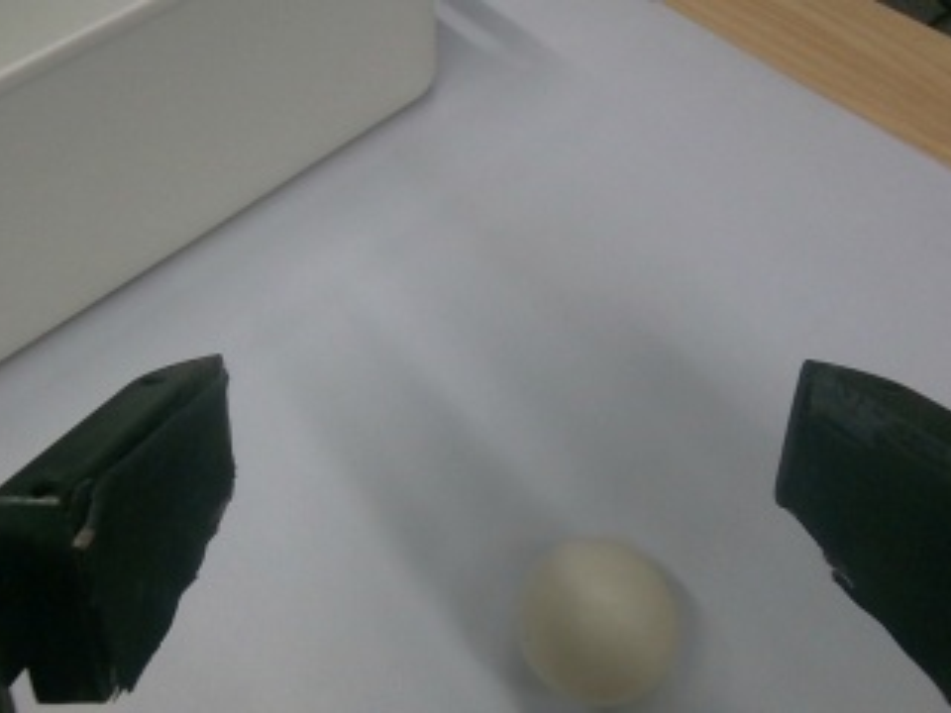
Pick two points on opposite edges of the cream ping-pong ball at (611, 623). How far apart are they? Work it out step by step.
Real size ~ 3.7 cm
Endpoints: (521, 623), (676, 623)
Apparent size = 676 - 521 = 155 px
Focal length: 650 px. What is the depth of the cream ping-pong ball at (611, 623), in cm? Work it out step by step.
Depth = focal length * real size / apparent size = 650 * 3.7 / 155 = 15.5 cm
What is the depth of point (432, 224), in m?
0.25
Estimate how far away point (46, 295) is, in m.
0.22
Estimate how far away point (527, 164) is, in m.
0.26
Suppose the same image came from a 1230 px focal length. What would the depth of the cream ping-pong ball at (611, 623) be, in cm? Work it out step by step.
Depth = focal length * real size / apparent size = 1230 * 3.7 / 155 = 29.4 cm
